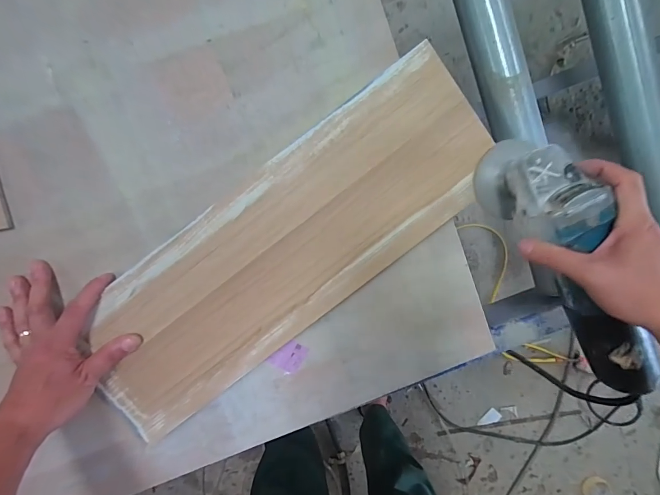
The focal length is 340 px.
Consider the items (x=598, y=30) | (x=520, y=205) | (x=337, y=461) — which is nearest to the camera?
(x=520, y=205)

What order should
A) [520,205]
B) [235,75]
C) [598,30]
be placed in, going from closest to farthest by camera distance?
[520,205]
[235,75]
[598,30]

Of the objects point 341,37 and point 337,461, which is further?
point 337,461

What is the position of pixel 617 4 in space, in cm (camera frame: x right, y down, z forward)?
(35.9, -30.3, 42.9)

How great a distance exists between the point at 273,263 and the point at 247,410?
0.630 feet

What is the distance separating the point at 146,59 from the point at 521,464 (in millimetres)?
1477

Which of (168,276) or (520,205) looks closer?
(520,205)

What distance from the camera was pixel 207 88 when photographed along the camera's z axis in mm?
386

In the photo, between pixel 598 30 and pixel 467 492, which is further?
pixel 467 492

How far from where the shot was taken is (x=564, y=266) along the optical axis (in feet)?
1.05

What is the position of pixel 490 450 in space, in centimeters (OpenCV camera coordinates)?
(53.5, 67.4, 114.3)

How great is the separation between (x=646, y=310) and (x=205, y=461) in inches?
20.15

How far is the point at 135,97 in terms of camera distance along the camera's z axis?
378mm

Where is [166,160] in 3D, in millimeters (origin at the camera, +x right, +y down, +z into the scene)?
(-185, -98, 388)

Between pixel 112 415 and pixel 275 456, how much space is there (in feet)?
1.66

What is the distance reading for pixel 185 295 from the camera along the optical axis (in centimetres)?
40.0

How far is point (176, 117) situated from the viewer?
38.5 centimetres

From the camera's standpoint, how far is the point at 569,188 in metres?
0.33

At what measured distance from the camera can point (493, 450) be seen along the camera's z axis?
3.754ft

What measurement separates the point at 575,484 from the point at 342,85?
59.31 inches

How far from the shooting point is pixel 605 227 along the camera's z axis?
0.32 meters

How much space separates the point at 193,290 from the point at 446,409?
3.322 feet

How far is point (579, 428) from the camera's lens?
1142 millimetres
